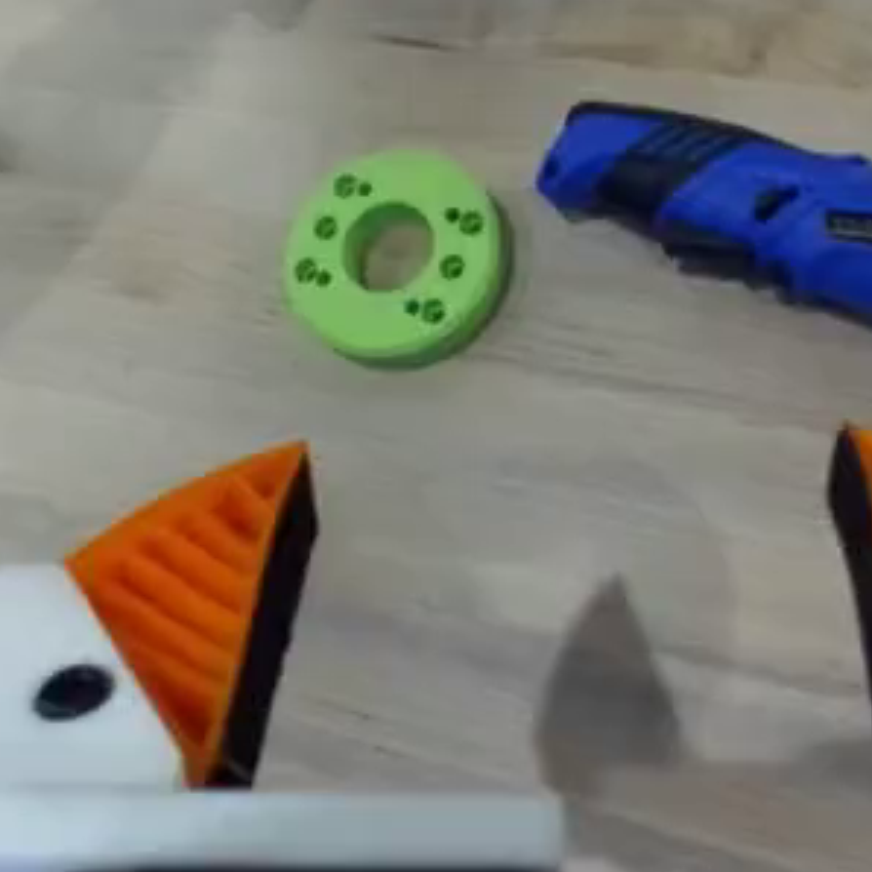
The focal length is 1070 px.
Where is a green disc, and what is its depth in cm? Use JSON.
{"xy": [393, 329], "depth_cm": 40.8}
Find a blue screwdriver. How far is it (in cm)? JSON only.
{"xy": [762, 212], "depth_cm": 37.0}
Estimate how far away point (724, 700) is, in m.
0.367
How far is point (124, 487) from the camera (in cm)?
43.7
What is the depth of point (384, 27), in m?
0.470
